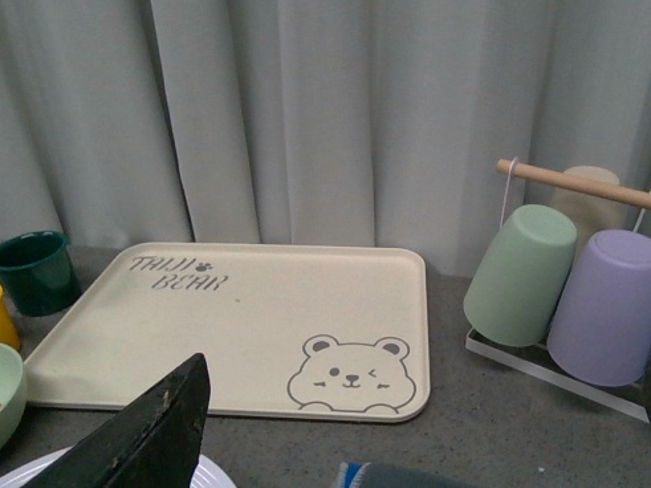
Prompt: What distance along the pointing axis separates the jaws from the cup rack at <637, 199>?
Response: 0.336 meters

Prompt: Do you need to move left to be aligned with the cup rack at <637, 199>? Answer yes or no.
Response: No

